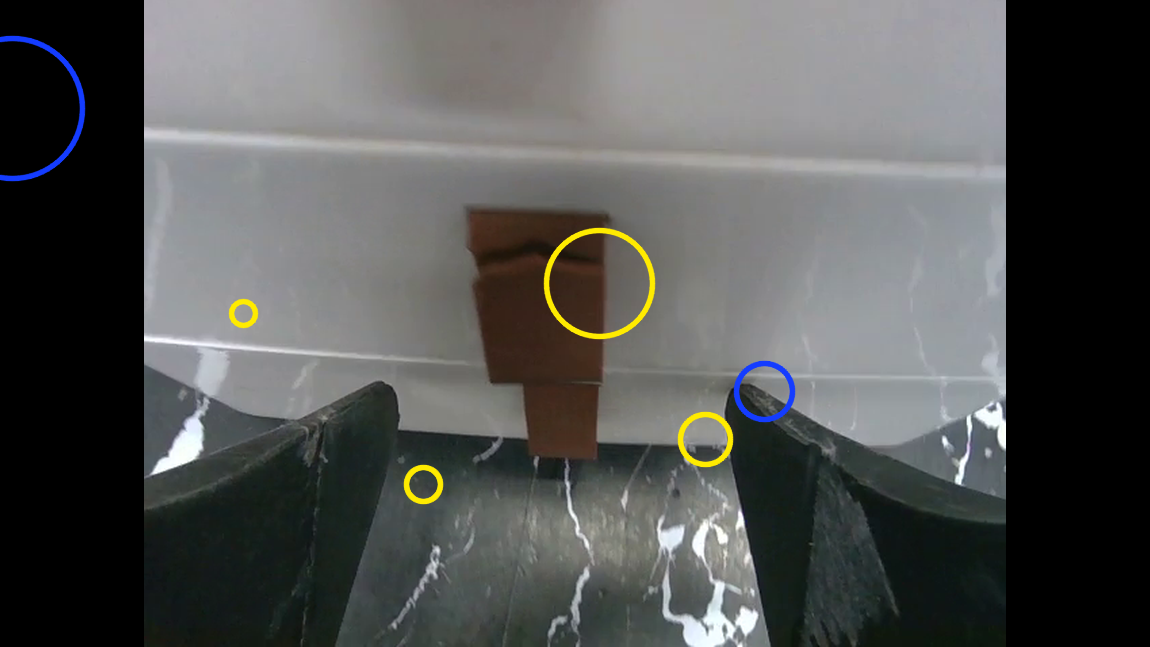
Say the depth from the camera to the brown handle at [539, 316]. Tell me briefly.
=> 0.099 m from the camera.
